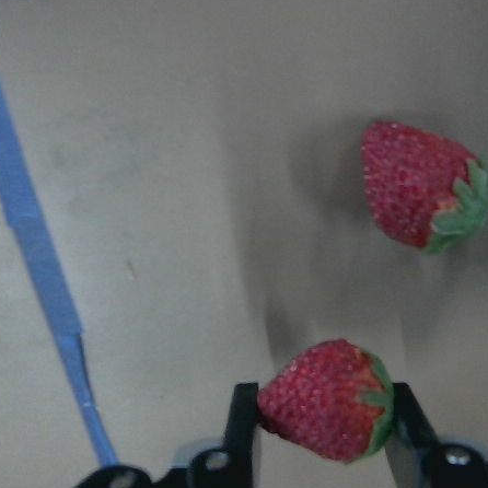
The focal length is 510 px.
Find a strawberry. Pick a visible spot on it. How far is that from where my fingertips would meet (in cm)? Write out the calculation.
Where the fingertips would meet: at (321, 414), depth ≈ 16.0 cm
Strawberry: at (426, 185), depth ≈ 12.7 cm
Forward = object depth − fingertip depth = 12.7 − 16.0 = -3.3 cm
Right of the fingertips ≈ 2.4 cm
Down from the fingertips ≈ -6.9 cm
Straight-line distance = √(forward² + right² + down²) = √((-3.3)² + 2.4² + (-6.9)²) = 8.0 cm
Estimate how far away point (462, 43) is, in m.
0.145
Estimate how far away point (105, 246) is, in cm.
15.4
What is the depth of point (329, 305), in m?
0.168
